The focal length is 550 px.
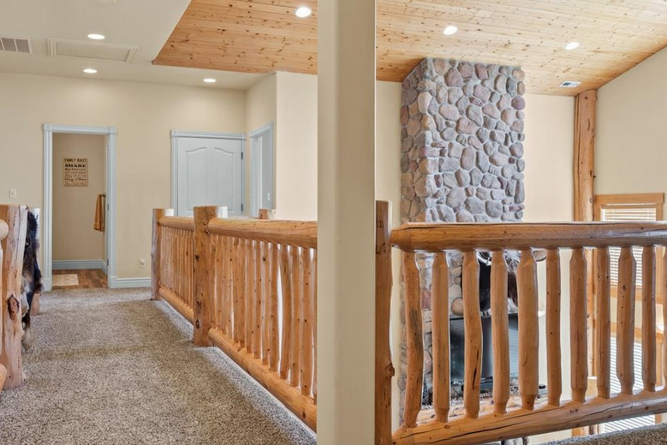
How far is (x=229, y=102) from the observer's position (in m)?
7.19

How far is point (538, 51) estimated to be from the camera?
6869 millimetres

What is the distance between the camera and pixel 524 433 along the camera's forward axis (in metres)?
2.05

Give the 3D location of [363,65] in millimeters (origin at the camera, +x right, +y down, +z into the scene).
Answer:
(91, -486, 1685)

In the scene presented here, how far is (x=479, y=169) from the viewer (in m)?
7.08

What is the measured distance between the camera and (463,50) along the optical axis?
6640 millimetres

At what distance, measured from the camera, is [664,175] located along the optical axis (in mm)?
7127

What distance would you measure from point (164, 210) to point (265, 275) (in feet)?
9.89

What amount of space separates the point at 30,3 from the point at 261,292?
330 centimetres

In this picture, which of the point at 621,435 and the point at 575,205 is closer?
the point at 621,435

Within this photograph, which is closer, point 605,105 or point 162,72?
point 162,72

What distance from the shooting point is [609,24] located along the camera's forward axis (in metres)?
6.46

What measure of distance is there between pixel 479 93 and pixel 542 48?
876 millimetres

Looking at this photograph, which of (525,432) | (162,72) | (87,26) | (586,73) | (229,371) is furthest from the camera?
(586,73)

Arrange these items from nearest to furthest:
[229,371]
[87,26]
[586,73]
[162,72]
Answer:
[229,371], [87,26], [162,72], [586,73]

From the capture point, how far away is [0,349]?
254cm

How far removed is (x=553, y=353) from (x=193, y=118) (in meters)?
5.82

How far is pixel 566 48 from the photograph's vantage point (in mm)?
6842

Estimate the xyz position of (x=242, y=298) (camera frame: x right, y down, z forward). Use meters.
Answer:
(-0.48, 0.40, 2.86)

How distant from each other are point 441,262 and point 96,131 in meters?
5.79

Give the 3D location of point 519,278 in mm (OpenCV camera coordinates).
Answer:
(697, 210, 2130)

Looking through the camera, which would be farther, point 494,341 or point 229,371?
point 229,371

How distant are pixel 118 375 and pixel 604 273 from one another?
92.7 inches
